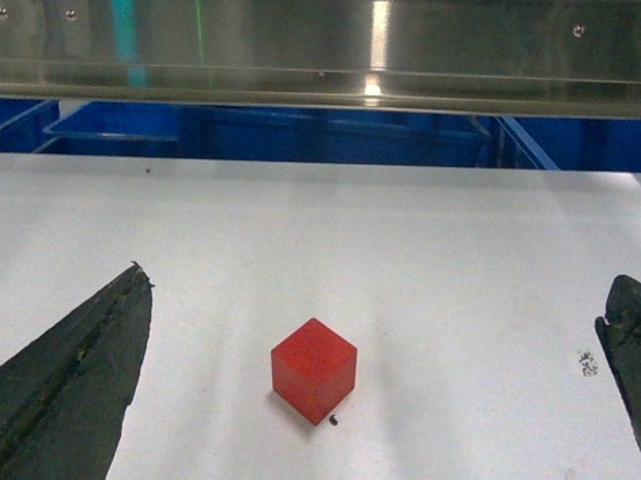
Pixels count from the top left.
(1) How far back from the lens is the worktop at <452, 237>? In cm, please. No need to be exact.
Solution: 45 cm
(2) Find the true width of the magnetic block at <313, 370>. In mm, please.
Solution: 47 mm
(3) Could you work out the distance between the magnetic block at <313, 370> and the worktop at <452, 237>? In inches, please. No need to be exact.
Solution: 8 in
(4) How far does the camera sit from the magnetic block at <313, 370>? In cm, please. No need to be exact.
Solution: 29 cm
